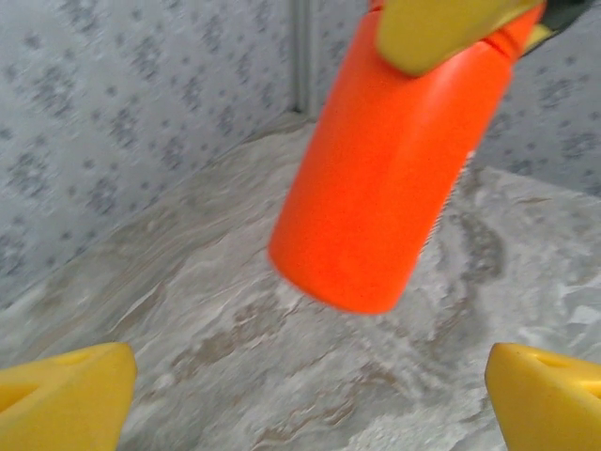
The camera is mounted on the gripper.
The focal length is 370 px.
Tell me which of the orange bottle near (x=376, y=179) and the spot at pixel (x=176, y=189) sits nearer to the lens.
Looks like the orange bottle near (x=376, y=179).
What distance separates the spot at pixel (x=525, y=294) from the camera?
38 centimeters from the camera.
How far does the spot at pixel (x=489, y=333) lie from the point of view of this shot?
Close to 35 centimeters.
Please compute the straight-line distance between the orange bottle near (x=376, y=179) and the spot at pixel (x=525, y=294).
I'd say 35 centimeters.
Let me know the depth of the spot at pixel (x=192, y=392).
I'd say 31 centimeters.
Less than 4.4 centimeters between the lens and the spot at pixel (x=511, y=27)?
no
